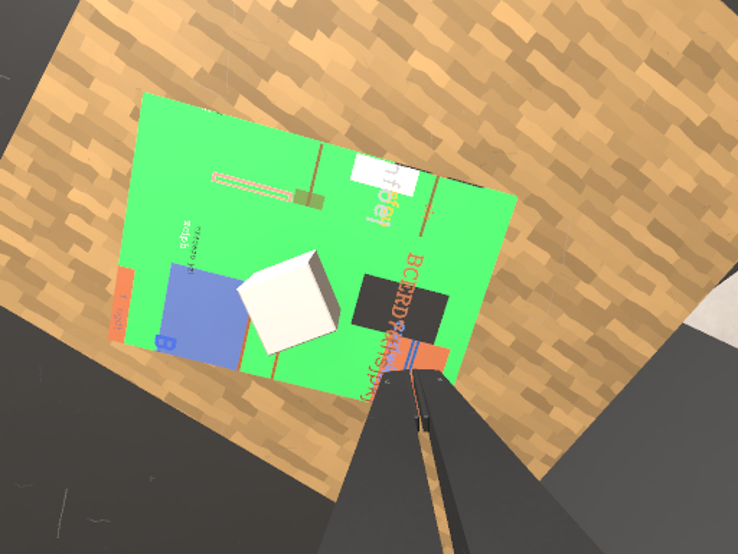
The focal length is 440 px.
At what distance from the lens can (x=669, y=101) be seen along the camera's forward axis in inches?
10.54

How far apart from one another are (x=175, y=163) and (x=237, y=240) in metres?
0.054

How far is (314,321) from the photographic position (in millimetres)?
230

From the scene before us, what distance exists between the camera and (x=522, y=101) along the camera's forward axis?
0.267 meters

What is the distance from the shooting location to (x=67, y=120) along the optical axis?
26.7 cm

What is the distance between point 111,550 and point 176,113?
1.073 ft

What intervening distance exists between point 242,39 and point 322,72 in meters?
0.049

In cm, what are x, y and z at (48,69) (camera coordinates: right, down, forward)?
(-18.9, -12.2, 26.1)

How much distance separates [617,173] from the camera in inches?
10.91

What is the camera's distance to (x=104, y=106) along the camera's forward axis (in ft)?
0.871

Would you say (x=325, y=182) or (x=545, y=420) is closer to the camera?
(x=325, y=182)

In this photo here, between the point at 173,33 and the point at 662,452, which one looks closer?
the point at 173,33

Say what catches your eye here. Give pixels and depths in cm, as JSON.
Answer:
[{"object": "cube", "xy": [291, 303], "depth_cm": 22.8}, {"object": "book", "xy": [284, 208], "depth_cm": 25.6}]

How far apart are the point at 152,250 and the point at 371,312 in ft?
0.442

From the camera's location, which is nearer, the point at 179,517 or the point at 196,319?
the point at 196,319

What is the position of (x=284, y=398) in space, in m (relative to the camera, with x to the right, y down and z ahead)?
(-0.059, 0.085, 0.311)

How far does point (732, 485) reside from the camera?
1.641 feet

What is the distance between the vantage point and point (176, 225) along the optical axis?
10.14 inches
